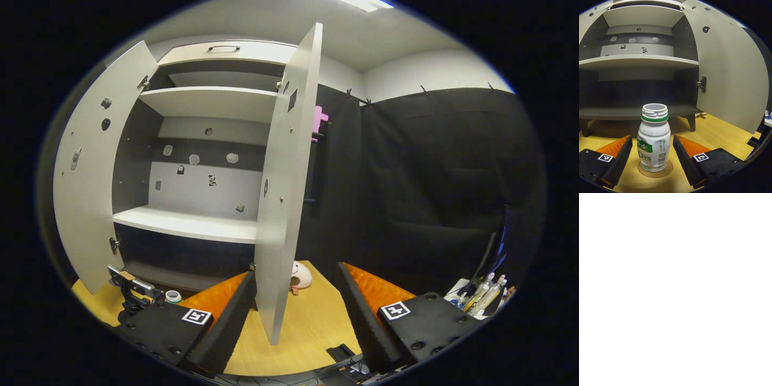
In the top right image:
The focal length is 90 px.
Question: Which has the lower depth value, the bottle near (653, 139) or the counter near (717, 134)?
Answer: bottle

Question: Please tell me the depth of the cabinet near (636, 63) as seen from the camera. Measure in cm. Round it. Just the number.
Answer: 28

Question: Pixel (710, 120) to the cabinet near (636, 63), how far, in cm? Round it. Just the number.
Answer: 52

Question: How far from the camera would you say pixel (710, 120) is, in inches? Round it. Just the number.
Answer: 19

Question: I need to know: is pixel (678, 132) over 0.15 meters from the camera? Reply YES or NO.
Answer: YES

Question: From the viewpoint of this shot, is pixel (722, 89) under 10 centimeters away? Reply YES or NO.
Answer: NO

